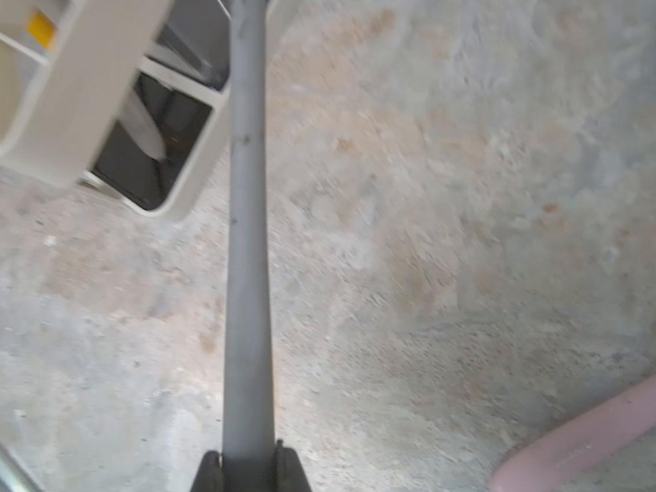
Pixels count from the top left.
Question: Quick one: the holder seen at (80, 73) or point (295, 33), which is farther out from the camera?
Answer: point (295, 33)

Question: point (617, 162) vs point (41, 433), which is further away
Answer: point (41, 433)

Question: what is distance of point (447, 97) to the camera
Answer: approximately 0.208 m

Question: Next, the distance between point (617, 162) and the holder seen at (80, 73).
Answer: approximately 0.216 m

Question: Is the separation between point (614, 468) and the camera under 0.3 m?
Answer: yes

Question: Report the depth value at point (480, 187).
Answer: approximately 0.200 m

